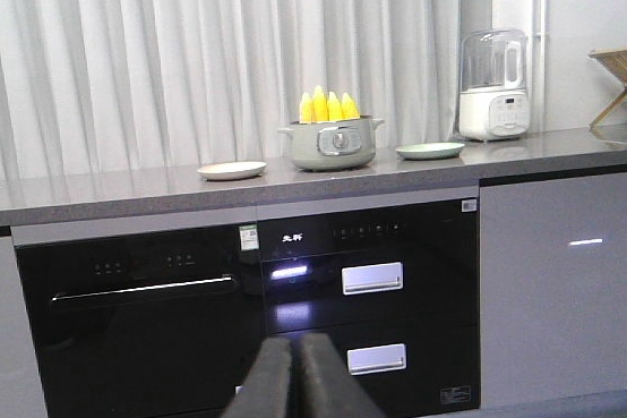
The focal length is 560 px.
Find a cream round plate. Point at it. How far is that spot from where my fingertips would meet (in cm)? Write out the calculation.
Where the fingertips would meet: at (293, 373), depth ≈ 12.0 cm
Cream round plate: at (243, 169), depth ≈ 160.2 cm
Forward = object depth − fingertip depth = 160.2 − 12.0 = 148.2 cm
Right of the fingertips ≈ -13.7 cm
Down from the fingertips ≈ -21.1 cm
Straight-line distance = √(forward² + right² + down²) = √(148.2² + (-13.7)² + (-21.1)²) = 150.3 cm
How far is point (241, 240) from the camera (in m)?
1.419
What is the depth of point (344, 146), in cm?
146.9
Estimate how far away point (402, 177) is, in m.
1.419
